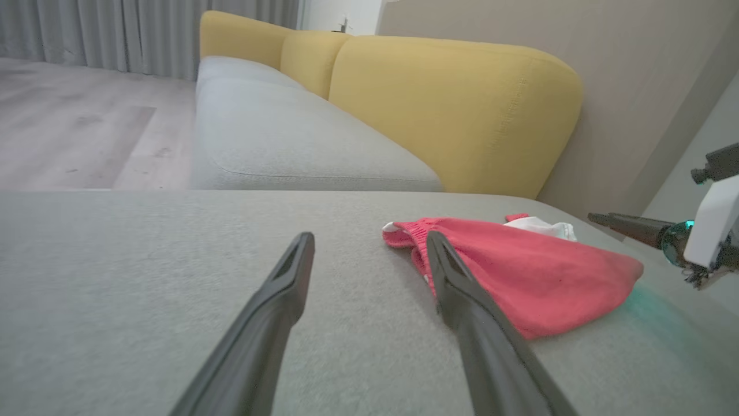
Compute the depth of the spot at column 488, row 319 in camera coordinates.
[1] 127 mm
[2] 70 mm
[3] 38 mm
2
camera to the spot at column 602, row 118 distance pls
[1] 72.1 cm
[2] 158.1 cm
1
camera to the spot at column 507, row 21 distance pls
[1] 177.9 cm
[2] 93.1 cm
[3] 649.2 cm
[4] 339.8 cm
2
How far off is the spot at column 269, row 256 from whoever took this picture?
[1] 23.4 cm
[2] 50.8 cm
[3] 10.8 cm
1
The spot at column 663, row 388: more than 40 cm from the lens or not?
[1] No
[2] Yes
1
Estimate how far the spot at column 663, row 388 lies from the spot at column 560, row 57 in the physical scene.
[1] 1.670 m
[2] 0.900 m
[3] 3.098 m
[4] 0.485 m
2
